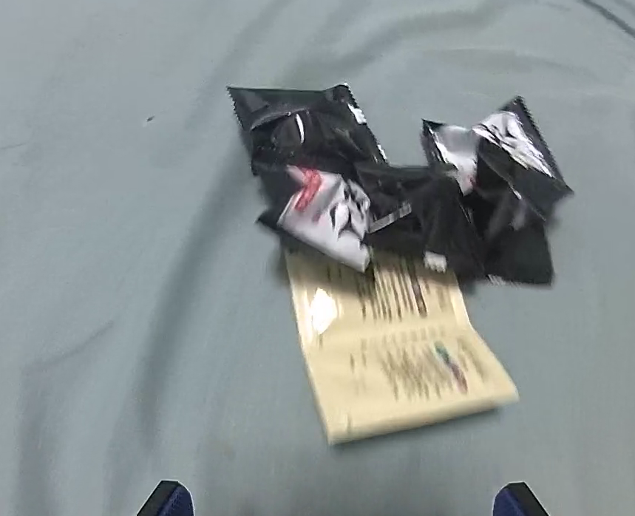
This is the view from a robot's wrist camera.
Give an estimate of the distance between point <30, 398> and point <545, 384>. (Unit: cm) ~24 centimeters
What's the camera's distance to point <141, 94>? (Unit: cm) 24 centimeters or so.
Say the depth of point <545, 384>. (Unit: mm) Its depth is about 192 millimeters.
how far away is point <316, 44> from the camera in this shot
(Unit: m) Its depth is about 0.27 meters.
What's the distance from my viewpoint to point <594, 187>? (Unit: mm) About 251 millimeters from the camera.
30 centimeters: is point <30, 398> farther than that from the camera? nope
